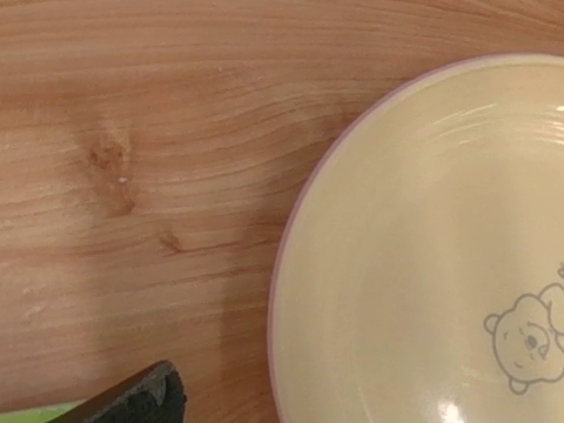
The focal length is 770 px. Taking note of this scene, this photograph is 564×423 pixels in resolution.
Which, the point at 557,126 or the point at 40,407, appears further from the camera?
the point at 557,126

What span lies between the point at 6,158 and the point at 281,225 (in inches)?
3.61

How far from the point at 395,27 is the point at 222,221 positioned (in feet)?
0.33

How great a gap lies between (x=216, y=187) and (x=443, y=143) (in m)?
0.08

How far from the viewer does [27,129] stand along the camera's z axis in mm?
272

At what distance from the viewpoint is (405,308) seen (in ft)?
0.89

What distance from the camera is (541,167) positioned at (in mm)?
275

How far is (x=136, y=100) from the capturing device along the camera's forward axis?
0.28m

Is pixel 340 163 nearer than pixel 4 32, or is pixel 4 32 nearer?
pixel 340 163

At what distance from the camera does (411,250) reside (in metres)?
0.27

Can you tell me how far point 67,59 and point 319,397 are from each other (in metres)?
0.14

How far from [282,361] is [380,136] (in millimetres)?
81

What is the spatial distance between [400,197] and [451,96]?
3.9cm

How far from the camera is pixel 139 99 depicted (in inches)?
10.96

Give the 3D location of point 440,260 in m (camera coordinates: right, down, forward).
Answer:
(0.058, 0.018, 0.271)

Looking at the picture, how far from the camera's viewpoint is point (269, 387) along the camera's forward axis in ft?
0.86

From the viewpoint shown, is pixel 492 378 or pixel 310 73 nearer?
pixel 492 378

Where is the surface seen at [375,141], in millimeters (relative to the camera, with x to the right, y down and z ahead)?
(32, -23, 259)

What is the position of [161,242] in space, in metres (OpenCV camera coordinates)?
(-0.039, 0.011, 0.269)

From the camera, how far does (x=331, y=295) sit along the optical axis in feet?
0.87

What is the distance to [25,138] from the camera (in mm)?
271
